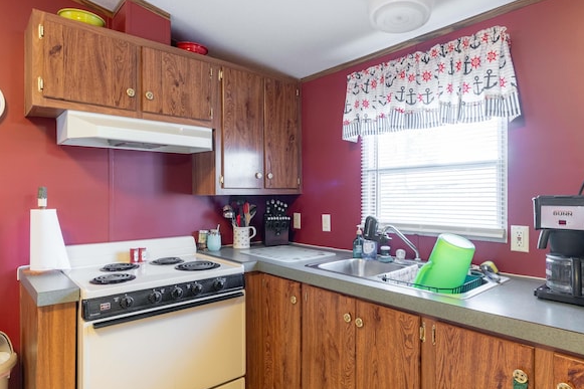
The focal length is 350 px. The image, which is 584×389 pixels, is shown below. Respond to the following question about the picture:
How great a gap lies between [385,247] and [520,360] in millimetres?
1040

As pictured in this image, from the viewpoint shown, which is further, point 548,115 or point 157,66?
point 157,66

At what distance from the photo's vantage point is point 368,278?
165cm

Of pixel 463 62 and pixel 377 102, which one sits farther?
pixel 377 102

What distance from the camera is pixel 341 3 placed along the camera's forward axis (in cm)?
180

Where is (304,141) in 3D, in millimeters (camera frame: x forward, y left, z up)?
(2839, -98, 435)

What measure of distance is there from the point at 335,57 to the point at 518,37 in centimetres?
111

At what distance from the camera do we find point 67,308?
1.51 metres

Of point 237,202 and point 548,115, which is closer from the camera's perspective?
point 548,115

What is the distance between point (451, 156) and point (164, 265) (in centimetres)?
180

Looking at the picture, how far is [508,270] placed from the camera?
175cm

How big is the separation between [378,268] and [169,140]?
1439 mm

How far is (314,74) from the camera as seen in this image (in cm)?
275

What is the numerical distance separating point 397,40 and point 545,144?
3.33ft

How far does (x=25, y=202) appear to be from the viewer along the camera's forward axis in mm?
1896

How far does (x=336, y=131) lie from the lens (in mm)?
2608

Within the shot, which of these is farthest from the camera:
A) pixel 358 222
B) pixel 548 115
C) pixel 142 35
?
pixel 358 222

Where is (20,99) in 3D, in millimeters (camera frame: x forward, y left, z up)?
(1880, 1480, 521)

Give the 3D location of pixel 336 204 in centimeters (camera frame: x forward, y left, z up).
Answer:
(261, -33, -7)

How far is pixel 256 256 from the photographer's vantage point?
87.6 inches

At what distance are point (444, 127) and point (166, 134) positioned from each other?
159 cm

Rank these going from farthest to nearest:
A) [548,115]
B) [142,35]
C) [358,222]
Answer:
1. [358,222]
2. [142,35]
3. [548,115]

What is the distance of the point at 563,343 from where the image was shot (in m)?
1.04
